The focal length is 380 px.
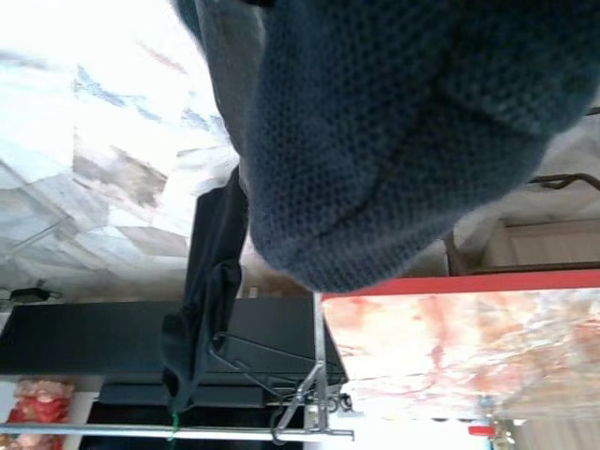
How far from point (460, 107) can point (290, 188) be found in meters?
0.033

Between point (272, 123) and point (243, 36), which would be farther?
point (243, 36)

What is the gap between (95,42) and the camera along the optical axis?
88.5cm

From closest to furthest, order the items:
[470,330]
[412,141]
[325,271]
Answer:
[412,141]
[325,271]
[470,330]

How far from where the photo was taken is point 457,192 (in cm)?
6.5

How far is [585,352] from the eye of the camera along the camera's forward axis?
633 millimetres

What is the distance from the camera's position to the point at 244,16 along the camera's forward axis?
0.104 m

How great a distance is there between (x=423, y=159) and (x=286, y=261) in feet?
0.119

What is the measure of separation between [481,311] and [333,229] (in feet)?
1.813

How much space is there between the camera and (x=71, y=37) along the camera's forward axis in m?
0.882

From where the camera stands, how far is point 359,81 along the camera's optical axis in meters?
0.056

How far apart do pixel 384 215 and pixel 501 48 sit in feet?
0.098

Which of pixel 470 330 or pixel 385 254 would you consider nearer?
pixel 385 254

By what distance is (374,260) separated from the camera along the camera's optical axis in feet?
0.261

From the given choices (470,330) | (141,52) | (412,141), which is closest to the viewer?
(412,141)

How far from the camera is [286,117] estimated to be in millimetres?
69

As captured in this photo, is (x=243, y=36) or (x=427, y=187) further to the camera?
(x=243, y=36)

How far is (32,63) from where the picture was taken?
0.917 meters

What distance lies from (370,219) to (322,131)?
0.058ft

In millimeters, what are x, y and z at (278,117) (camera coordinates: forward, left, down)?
(70, 4, -19)

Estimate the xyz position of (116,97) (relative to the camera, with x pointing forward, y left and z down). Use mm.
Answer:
(958, 465, -310)

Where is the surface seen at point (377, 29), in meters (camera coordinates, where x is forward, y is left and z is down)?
(0.055, -0.011, -0.027)
